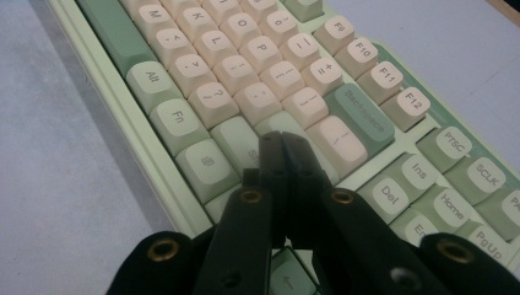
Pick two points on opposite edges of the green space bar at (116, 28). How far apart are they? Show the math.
Actual size ~ 1.7 cm
Edges: (101, 39), (131, 20)
Size in pixels = sqrt((131 - 101)**2 + (39 - 20)**2) = 36 px
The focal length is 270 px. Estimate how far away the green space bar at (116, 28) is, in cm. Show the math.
Depth = focal length * actual size / size in pixels = 270 * 1.7 / 36 = 12.8 cm
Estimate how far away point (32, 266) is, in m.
0.100
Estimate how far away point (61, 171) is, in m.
0.117
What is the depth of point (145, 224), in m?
0.115
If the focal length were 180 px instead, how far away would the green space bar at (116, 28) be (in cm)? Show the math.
Depth = focal length * actual size / size in pixels = 180 * 1.7 / 36 = 8.5 cm
